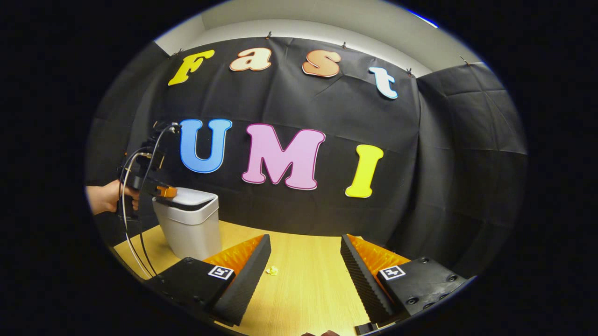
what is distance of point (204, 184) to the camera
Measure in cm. ~68.4 cm.
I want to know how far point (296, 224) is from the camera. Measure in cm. ~78.5 cm.
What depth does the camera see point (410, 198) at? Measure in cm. ~76.0 cm.
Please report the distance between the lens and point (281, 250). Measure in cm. ~62.4 cm.
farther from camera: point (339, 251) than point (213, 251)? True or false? True.
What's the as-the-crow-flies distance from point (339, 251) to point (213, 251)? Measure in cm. ~60.0 cm.
